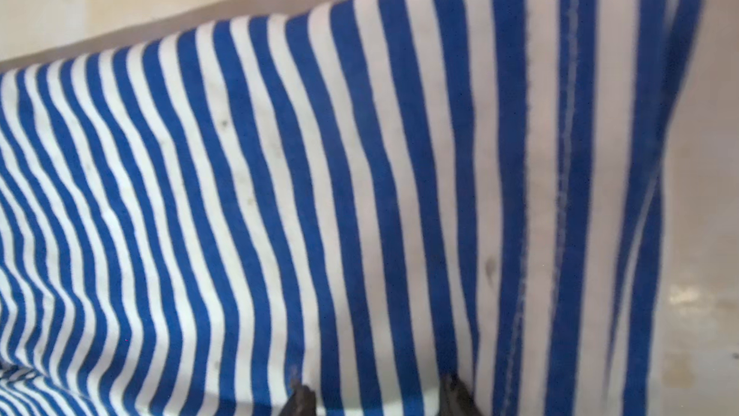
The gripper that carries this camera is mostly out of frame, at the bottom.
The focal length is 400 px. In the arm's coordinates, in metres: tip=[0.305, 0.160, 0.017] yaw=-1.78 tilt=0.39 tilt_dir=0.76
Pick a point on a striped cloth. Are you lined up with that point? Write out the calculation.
Striped cloth: at (349, 197)
Going straight down, the gripper lands at: (386, 402)
Error right in the image ≈ -0.010 m
Error up in the image ≈ 0.047 m
Image right, in the arm's axes = (cos(yaw), sin(yaw)) = (cos(-1.78), sin(-1.78)) = (-0.208, -0.978)
Image up, in the arm's axes = (-sin(yaw), cos(yaw)) = (0.978, -0.208)
Move = error right · image right + error up · image up = -0.010 · (-0.208, -0.978) + 0.047 · (0.978, -0.208) = (0.048, 0.000) m
Target = tip + move = (0.305, 0.160) + (0.048, 0.000) = (0.353, 0.160) m
Distance to move = √(0.048² + 0.000²) = 0.048 m
Lined up (within 0.02 m)? 0.048 ≥ 0.02, so no
